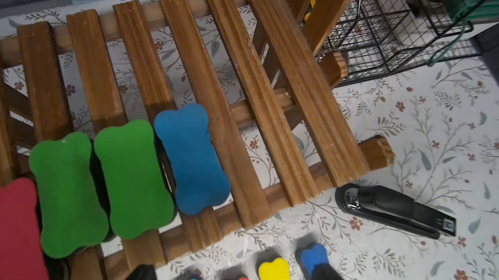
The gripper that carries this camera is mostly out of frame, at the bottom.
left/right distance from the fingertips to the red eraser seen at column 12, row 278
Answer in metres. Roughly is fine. Should be 0.12 m to the left.
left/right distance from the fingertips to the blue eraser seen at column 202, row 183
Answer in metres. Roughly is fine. Should be 0.02 m to the left.
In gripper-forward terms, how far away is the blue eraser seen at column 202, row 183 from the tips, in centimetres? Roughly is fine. The blue eraser seen at column 202, row 183: 6 cm.
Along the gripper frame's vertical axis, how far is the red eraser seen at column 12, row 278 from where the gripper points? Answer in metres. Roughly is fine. It's 0.03 m down.
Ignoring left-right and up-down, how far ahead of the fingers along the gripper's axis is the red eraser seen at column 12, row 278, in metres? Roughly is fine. I'd say 0.02 m.
